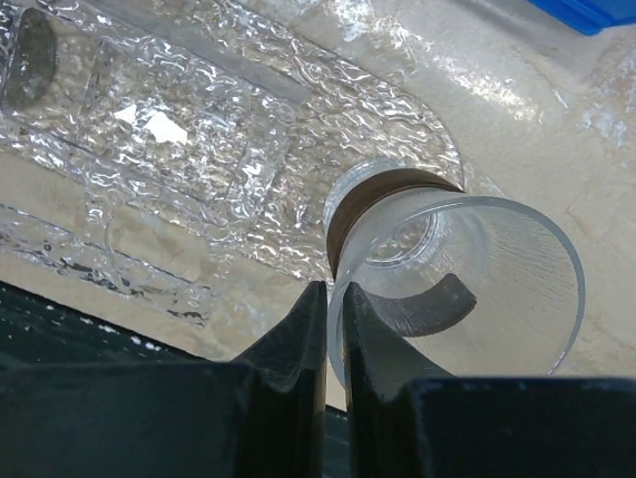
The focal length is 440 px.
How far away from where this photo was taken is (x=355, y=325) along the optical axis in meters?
0.101

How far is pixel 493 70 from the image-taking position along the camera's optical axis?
0.216 metres

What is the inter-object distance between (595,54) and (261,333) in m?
0.237

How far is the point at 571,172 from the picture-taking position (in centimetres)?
23.2

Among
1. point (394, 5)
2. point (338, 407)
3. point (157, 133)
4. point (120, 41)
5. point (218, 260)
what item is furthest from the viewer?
point (338, 407)

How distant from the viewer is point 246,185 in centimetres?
23.6

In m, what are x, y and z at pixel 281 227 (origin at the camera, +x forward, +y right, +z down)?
(0.245, -0.020, -0.006)

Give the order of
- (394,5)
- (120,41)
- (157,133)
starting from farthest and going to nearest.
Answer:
(157,133) → (394,5) → (120,41)

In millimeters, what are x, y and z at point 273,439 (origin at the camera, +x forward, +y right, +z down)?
(51, -5, 24)

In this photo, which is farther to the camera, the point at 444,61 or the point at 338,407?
the point at 338,407

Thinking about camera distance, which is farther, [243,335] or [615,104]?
[243,335]

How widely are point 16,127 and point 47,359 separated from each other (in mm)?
178

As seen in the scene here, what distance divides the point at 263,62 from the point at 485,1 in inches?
4.38

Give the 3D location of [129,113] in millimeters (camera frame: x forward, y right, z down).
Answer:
(224, -95, -63)

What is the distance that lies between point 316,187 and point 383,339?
0.154 m

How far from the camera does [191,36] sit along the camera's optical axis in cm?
21.3

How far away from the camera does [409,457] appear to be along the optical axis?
0.117ft

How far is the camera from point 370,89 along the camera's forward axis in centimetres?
22.0

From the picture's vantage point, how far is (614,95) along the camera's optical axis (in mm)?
218

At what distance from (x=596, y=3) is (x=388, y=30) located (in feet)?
0.299

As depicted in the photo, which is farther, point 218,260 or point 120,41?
point 218,260

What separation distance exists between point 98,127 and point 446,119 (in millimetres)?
178

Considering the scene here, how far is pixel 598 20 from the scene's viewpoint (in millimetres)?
191
